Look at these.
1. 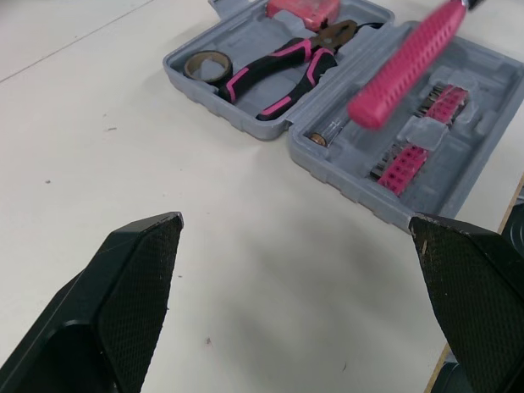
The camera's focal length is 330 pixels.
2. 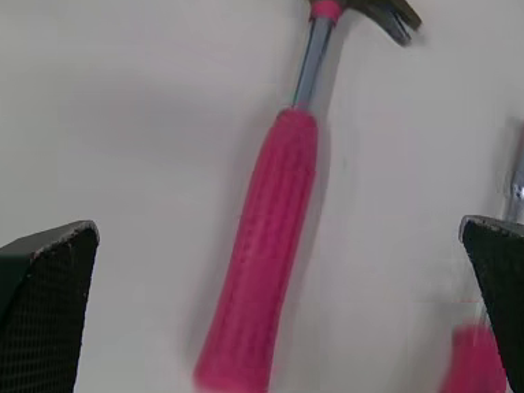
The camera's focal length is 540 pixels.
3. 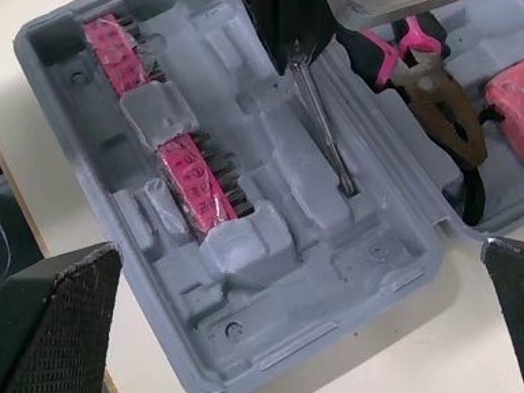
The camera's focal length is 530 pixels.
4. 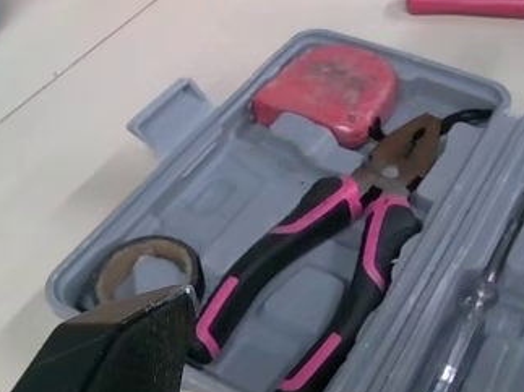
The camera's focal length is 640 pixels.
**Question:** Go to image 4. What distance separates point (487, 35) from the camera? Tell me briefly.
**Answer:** 14.3 in or so.

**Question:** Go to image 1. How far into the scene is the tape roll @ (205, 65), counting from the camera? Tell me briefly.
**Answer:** Looks like 11.3 in.

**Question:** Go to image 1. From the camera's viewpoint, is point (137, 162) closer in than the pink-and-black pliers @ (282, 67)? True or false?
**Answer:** True.

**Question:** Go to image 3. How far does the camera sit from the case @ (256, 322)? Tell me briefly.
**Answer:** About 8.5 in from the camera.

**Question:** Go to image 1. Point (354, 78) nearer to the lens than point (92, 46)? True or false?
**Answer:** True.

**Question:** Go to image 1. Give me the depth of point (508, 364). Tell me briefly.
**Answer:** Maybe 2.4 in.

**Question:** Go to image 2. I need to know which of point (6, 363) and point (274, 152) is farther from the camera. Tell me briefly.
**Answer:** Point (274, 152), by depth.

